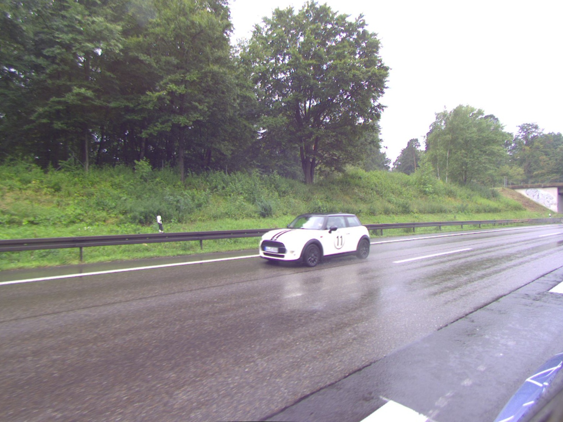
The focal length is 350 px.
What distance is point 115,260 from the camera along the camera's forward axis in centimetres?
1002

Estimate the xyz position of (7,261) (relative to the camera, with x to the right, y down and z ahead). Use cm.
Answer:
(-739, 132, 894)

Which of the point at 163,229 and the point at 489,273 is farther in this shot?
the point at 163,229

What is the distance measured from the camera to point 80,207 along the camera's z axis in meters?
13.2

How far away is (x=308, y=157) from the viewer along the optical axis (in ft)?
96.5

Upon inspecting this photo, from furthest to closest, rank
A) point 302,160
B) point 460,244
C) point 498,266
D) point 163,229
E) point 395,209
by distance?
point 302,160, point 395,209, point 460,244, point 163,229, point 498,266

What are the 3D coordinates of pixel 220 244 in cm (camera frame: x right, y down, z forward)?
(-235, 123, 1323)

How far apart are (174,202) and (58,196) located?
485cm

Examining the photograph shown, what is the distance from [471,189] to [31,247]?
47.7 meters

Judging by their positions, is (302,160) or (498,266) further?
(302,160)

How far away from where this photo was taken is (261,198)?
65.9ft

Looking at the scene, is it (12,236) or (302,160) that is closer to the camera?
(12,236)

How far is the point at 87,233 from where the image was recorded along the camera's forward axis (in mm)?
11542

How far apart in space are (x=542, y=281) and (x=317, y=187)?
2118 cm

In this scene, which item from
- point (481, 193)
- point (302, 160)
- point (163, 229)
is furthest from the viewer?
point (481, 193)

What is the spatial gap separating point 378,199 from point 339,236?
2141cm

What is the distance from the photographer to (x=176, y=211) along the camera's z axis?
14.7m

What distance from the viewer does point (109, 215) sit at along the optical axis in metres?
13.4

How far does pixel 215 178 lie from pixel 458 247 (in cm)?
1300

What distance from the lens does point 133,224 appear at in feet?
42.5

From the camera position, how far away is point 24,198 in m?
12.7

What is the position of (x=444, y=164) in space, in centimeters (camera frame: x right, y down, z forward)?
(2210, -618, 4937)

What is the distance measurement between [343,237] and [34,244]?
27.9 feet
